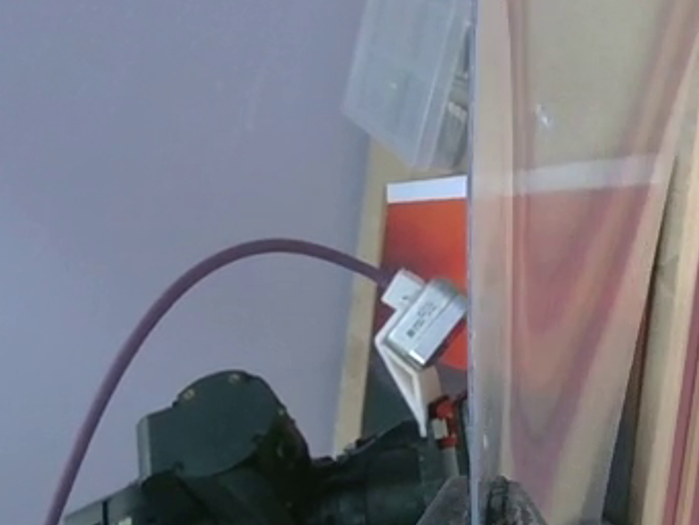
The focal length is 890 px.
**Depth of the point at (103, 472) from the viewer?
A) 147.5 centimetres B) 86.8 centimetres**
B) 86.8 centimetres

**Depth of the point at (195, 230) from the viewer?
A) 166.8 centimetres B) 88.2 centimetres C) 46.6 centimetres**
B) 88.2 centimetres

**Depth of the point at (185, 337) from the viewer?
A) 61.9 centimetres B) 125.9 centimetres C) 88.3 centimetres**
C) 88.3 centimetres

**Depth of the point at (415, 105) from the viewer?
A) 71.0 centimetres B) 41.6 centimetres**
A) 71.0 centimetres

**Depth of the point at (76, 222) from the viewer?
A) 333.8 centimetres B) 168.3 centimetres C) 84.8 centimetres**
C) 84.8 centimetres

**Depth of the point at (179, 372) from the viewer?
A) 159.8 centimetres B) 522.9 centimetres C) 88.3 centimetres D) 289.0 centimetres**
C) 88.3 centimetres

